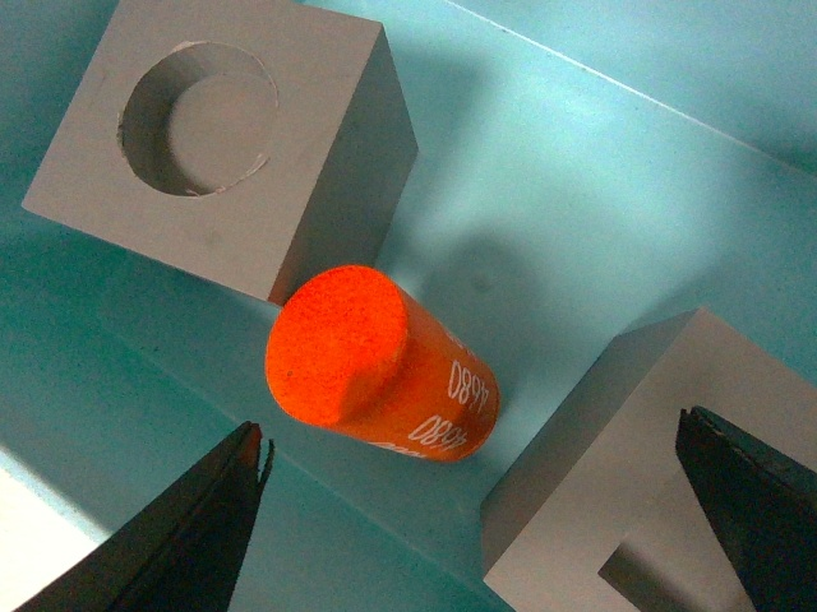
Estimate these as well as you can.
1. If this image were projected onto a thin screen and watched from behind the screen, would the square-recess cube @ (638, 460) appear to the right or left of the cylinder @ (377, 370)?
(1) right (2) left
2
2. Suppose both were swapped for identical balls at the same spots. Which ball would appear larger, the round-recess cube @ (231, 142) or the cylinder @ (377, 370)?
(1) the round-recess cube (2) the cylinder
2
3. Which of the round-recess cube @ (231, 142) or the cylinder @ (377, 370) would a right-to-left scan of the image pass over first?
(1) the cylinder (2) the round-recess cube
1
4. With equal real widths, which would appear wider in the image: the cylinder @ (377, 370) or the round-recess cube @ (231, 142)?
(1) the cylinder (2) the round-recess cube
1
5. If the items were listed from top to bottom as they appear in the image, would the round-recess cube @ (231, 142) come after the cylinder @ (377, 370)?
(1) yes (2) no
2
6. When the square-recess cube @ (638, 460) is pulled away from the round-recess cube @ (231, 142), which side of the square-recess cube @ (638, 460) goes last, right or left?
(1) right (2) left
2
